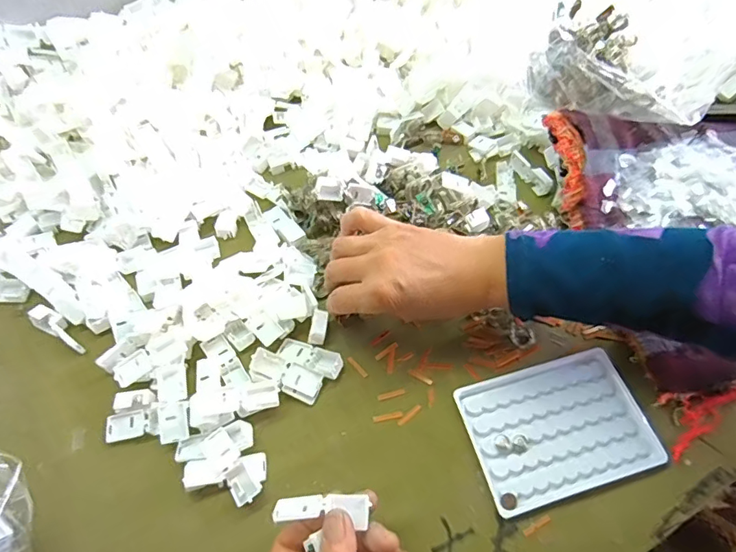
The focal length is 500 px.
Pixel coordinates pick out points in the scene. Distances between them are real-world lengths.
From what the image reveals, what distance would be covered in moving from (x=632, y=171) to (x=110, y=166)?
511mm

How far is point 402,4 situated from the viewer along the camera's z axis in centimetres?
61.1

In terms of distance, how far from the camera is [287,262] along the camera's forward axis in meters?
0.449

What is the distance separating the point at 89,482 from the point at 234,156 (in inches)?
12.60

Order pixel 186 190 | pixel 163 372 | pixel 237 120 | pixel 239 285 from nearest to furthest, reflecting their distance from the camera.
pixel 163 372, pixel 239 285, pixel 186 190, pixel 237 120

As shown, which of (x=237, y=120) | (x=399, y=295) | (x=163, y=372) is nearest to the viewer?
(x=399, y=295)

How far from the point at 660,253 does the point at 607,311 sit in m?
0.049

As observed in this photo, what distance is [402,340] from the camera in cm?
41.3

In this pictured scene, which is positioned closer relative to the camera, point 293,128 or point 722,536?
point 722,536

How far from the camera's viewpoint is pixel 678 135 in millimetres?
510

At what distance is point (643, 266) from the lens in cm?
30.7

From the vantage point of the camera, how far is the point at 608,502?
335mm

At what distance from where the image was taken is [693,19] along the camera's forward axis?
1.937 feet

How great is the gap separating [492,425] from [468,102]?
34.3cm

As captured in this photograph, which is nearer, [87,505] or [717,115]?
[87,505]

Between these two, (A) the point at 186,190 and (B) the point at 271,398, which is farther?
(A) the point at 186,190

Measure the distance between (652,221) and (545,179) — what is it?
10.6 centimetres

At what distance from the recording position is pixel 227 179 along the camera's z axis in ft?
1.653

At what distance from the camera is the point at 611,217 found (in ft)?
1.499

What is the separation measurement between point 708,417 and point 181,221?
47.5cm

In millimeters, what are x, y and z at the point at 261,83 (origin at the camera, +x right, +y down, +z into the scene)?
(-117, -212, 554)

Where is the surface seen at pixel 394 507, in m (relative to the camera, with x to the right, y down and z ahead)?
(0.019, 0.159, 0.340)

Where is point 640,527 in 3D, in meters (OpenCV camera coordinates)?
(0.184, 0.169, 0.326)
